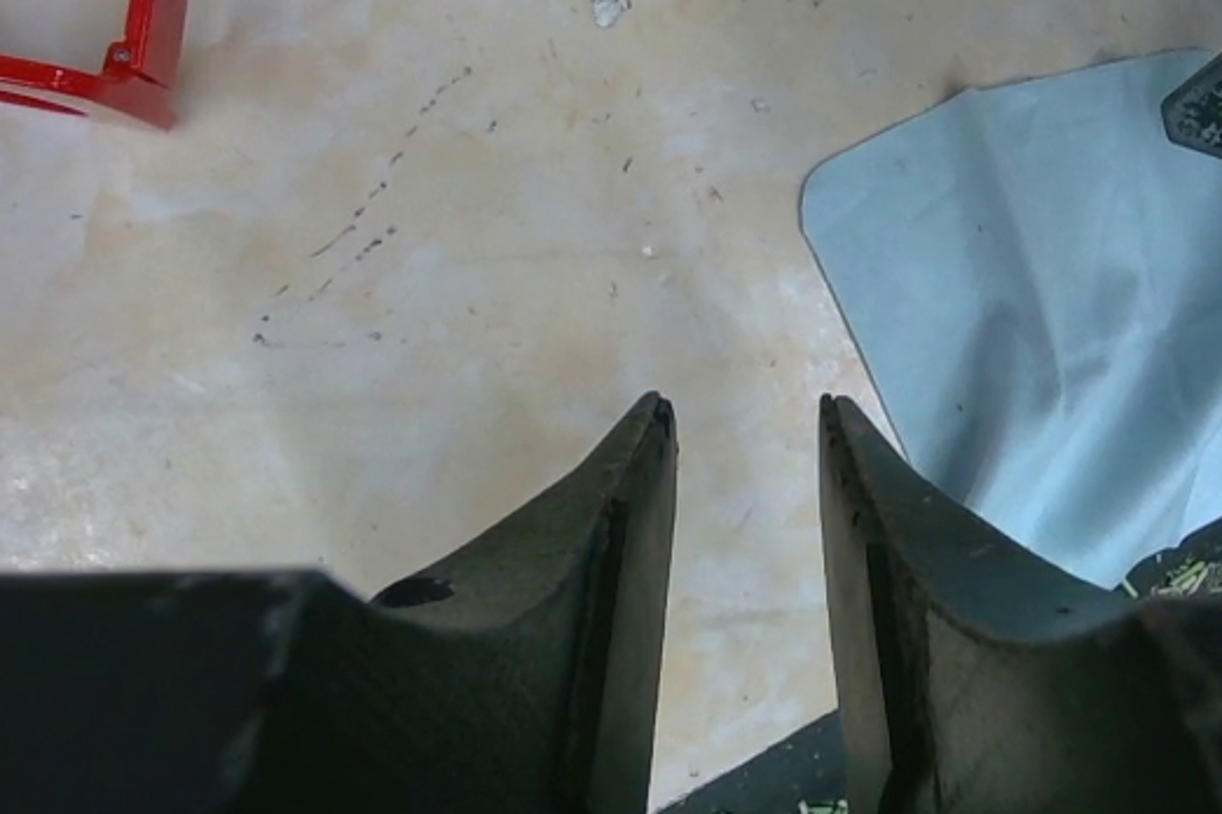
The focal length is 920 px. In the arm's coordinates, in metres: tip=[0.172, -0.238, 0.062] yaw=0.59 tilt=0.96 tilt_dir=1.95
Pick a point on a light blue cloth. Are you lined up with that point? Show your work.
Light blue cloth: pixel (1066, 288)
Going straight down, the gripper lands at: (684, 405)
Error right in the image ≈ 0.095 m
Error up in the image ≈ 0.027 m
Image right, in the arm's axes = (cos(yaw), sin(yaw)) = (cos(0.59), sin(0.59)) = (0.831, 0.556)
Image up, in the arm's axes = (-sin(yaw), cos(yaw)) = (-0.556, 0.831)
Move = error right * image right + error up * image up = 0.095 * (0.831, 0.556) + 0.027 * (-0.556, 0.831) = (0.064, 0.075) m
New position = tip + move = (0.172, -0.238) + (0.064, 0.075) = (0.236, -0.163) m
Length of the move = sqrt(0.064^2 + 0.075^2) = 0.099 m
Lined up (within 0.02 m)? 0.099 >= 0.02, so no
